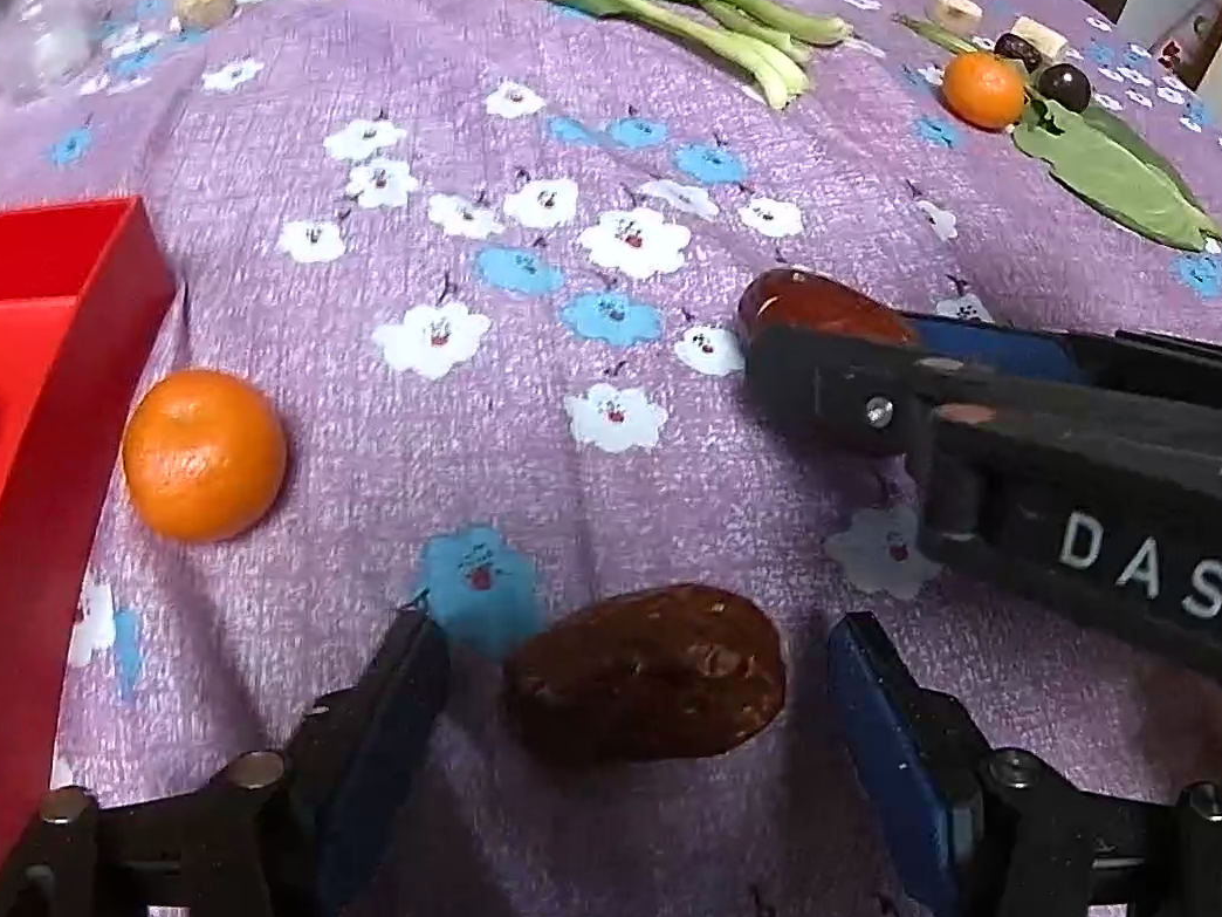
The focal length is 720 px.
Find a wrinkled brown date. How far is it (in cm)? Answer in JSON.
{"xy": [670, 672], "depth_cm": 10.2}
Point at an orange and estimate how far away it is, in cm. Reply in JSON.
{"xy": [201, 451], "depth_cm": 11.4}
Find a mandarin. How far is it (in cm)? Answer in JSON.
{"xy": [981, 86], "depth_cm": 24.8}
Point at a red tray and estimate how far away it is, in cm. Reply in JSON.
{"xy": [39, 308], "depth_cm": 15.0}
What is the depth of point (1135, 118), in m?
0.319
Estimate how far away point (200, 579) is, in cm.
12.1
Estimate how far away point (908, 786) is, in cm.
7.6
